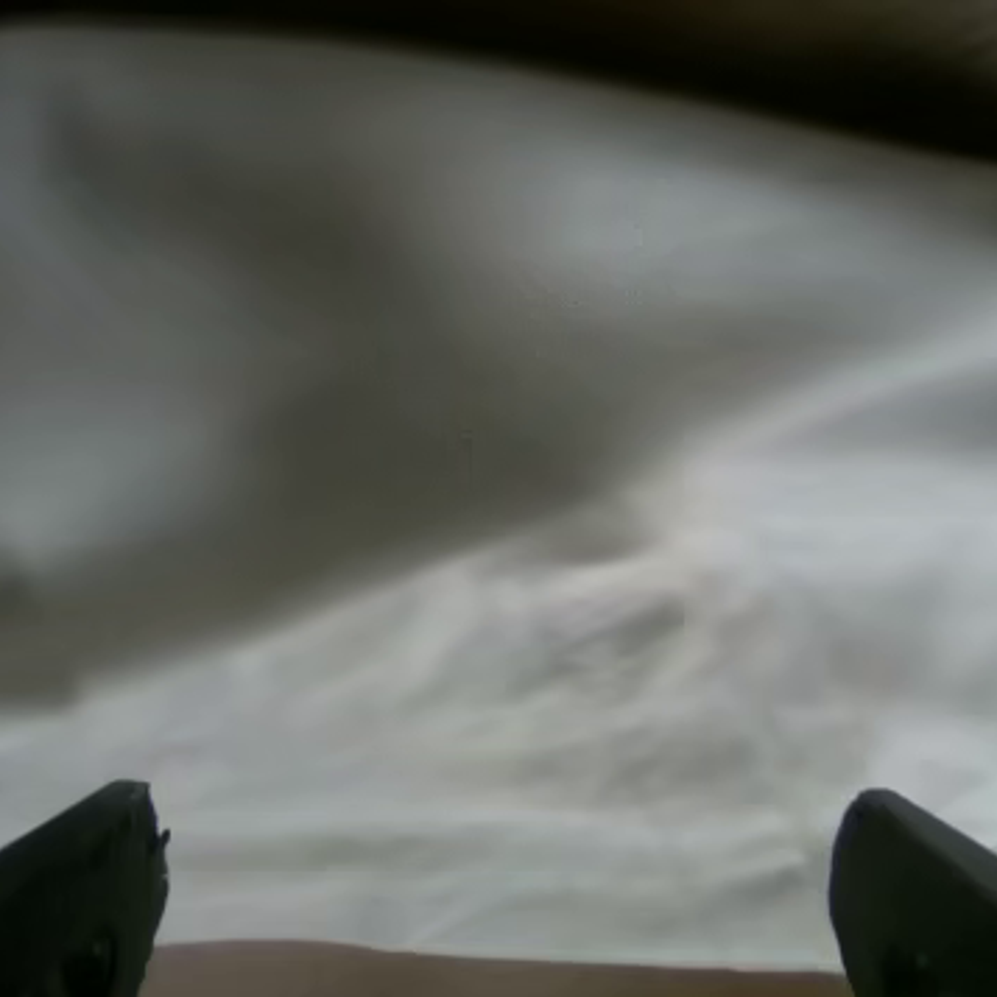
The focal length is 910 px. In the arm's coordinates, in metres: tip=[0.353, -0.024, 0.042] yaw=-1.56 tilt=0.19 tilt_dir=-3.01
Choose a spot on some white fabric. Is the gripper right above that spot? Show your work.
White fabric: at (515, 470)
Spot straight below the gripper: (491, 543)
Gap right in the image ≈ 0.003 m
Gap up in the image ≈ 0.013 m
Image right, in the arm's axes = (cos(yaw), sin(yaw)) = (cos(-1.56), sin(-1.56)) = (0.011, -1.000)
Image up, in the arm's axes = (-sin(yaw), cos(yaw)) = (1.000, 0.011)
Move = gap right × image right + gap up × image up = 0.003 × (0.011, -1.000) + 0.013 × (1.000, 0.011) = (0.013, -0.003) m
Target = tip + move = (0.353, -0.024) + (0.013, -0.003) = (0.366, -0.027) m
Distance to move = √(0.013² + (-0.003)²) = 0.013 m
Lined up (within 0.02 m)? 0.013 < 0.02, so yes
